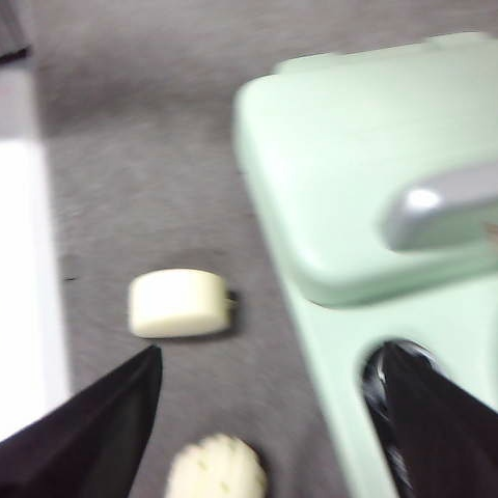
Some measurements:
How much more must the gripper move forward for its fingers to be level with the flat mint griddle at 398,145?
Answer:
Something like 19.6 cm.
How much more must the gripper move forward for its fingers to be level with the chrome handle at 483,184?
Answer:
Something like 13.0 cm.
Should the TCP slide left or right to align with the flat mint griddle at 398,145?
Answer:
For the flat mint griddle at 398,145, it's right.
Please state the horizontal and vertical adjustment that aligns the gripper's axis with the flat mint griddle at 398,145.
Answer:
The gripper should go 8.0 cm to the right and 2.5 cm up.
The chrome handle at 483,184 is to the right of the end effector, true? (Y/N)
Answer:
Y
